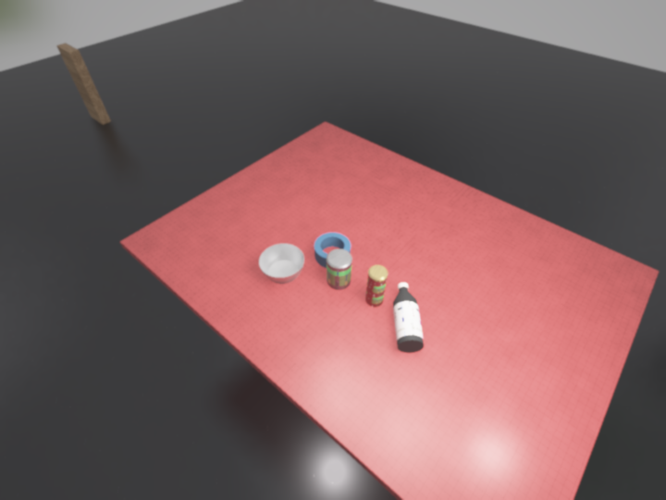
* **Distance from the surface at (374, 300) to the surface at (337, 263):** 0.147m
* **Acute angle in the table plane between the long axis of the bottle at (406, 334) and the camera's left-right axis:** 89°
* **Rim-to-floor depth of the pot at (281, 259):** 0.056m
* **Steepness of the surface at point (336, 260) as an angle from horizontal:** 2°
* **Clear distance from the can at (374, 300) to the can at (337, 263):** 0.061m
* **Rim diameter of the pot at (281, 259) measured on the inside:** 0.133m
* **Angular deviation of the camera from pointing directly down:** 43°
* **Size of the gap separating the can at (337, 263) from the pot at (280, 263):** 0.071m
